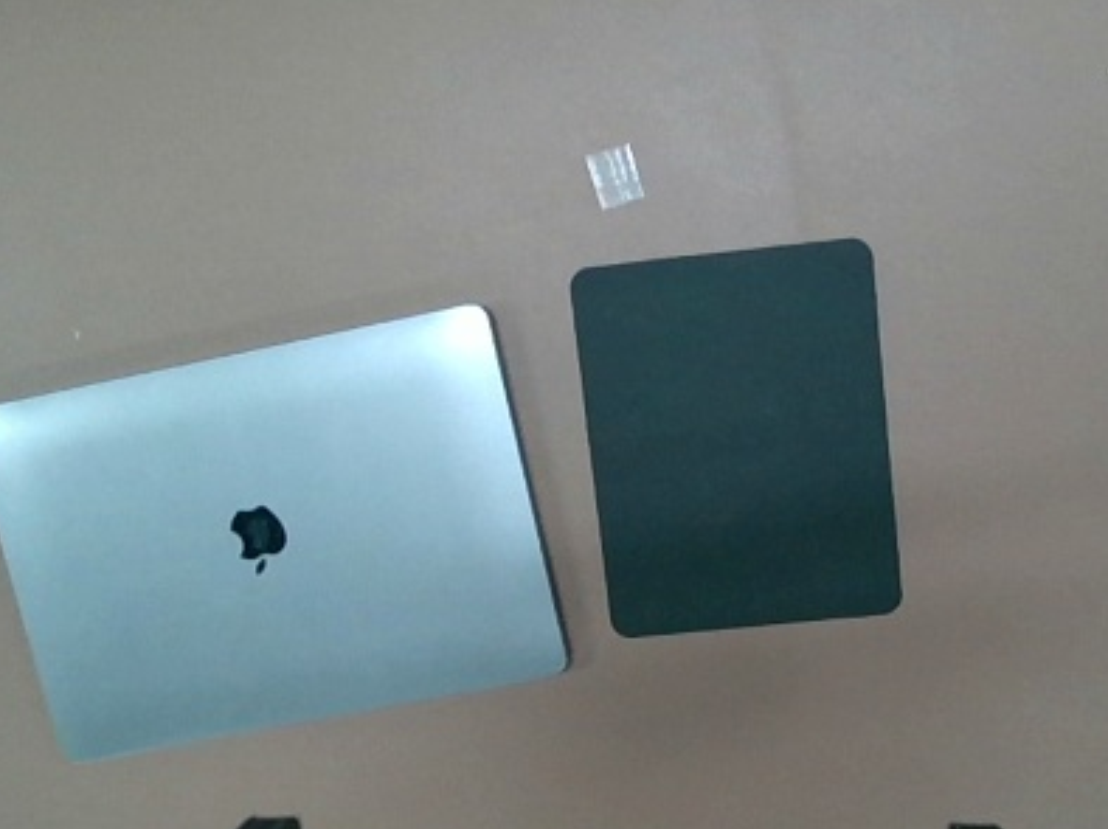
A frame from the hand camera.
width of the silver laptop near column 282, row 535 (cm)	21
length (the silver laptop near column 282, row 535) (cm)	31
